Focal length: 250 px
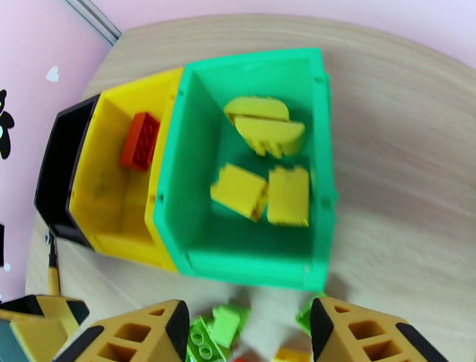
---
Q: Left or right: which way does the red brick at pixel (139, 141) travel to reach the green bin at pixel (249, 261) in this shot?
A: right
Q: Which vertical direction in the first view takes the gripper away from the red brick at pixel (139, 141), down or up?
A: down
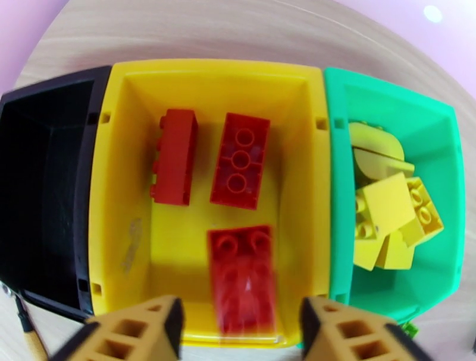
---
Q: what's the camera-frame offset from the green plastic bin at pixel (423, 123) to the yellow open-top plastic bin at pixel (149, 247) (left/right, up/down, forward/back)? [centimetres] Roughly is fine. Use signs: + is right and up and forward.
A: [-21, -9, +3]
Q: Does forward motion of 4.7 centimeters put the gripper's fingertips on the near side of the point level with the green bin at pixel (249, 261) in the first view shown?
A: yes
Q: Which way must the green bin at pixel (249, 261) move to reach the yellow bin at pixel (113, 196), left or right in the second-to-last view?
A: left
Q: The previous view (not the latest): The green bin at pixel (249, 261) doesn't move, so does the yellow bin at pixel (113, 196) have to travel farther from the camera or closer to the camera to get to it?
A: closer
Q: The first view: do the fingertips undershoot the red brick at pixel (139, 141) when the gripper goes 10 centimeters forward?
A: yes
